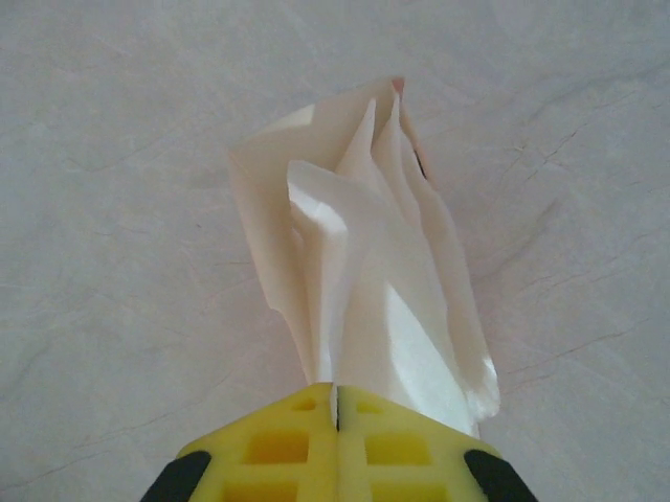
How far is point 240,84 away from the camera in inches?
9.36

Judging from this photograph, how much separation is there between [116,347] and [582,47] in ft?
0.981

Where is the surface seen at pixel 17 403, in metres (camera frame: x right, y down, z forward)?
(-0.169, 0.081, 0.220)

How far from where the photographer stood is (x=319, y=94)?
0.232m

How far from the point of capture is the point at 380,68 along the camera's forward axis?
231mm

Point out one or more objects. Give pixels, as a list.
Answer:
- coffee filter (366, 283)

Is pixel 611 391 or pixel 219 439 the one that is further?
pixel 611 391

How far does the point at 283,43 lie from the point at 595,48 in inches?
6.77

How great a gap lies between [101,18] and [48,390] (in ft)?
0.736

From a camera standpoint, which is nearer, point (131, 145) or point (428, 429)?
point (428, 429)

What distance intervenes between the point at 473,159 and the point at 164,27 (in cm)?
20.1

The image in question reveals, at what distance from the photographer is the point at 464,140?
0.218 meters

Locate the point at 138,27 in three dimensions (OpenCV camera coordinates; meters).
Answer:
(-0.118, -0.139, 0.251)

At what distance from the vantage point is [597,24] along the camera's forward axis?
222 mm

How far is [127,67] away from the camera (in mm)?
247

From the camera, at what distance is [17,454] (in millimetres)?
215

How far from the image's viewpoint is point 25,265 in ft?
0.763

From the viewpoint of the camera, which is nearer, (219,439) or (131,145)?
(219,439)
